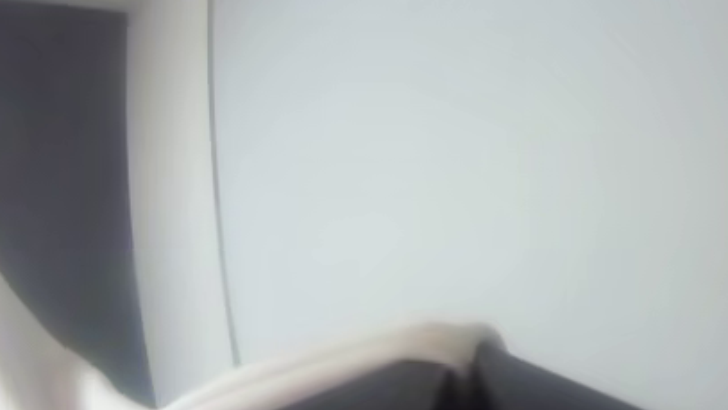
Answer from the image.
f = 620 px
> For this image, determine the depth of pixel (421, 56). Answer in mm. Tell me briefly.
About 1079 mm from the camera.
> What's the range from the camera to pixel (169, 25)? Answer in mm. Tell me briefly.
Roughly 1788 mm from the viewpoint.
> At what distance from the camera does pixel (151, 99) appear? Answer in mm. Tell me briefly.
1871 mm from the camera.
